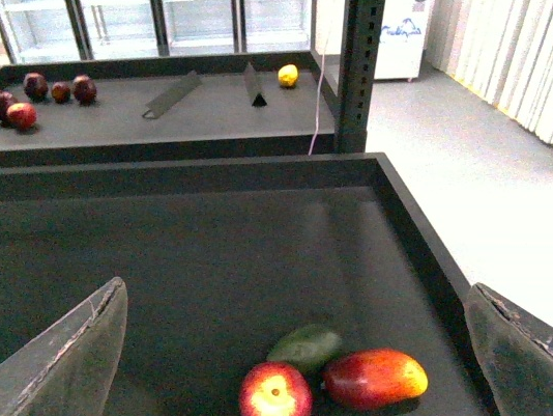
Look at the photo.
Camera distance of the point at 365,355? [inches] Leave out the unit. 19.6
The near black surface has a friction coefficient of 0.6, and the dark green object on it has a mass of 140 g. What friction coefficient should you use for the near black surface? 0.6
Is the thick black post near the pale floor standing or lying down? The thick black post is standing upright.
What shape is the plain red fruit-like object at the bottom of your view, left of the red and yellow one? Round, like a ball
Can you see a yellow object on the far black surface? Yes, there is a yellow object on the far black surface.
